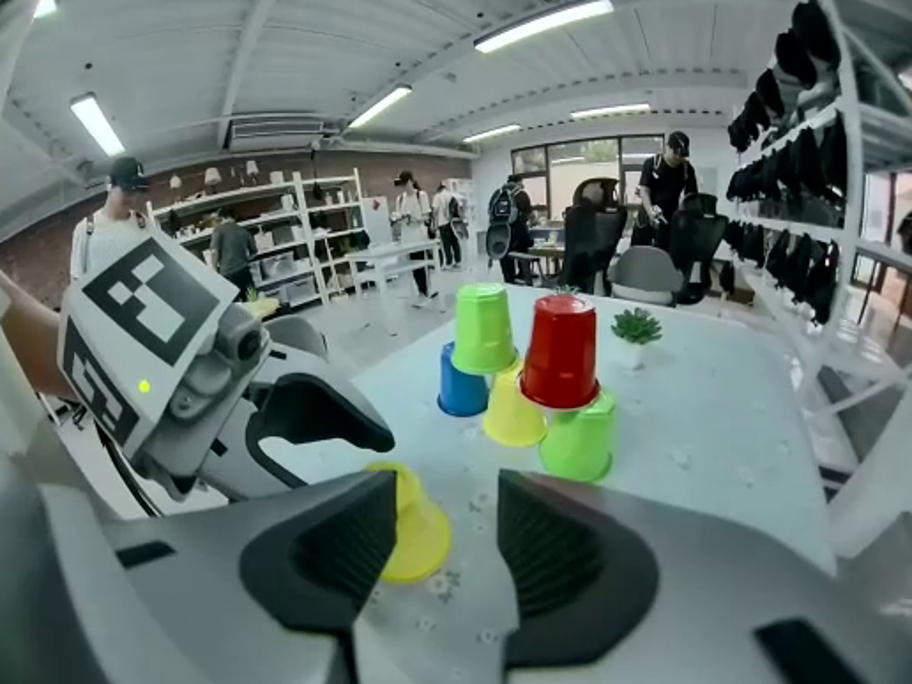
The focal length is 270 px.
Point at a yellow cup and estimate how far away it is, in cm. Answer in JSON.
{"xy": [421, 550], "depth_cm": 15.6}
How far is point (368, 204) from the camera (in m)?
4.122
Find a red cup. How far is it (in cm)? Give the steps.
Position in the image: (559, 373)
Edge pixels: (527, 352), (594, 352)
Apparent size = 594 - 527 = 67 px
Physical size: about 5.2 cm
Distance = focal length * physical size / apparent size = 270 * 5.2 / 67 = 21.0 cm
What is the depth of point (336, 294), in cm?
413.2
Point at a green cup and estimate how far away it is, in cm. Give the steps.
Position in the image: (485, 340)
Edge pixels: (483, 283), (483, 373)
Apparent size = 373 - 283 = 90 px
Physical size: about 8.6 cm
Distance = focal length * physical size / apparent size = 270 * 8.6 / 90 = 25.8 cm
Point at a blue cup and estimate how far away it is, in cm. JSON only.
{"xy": [460, 389], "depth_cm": 30.6}
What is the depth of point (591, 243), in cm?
126.5
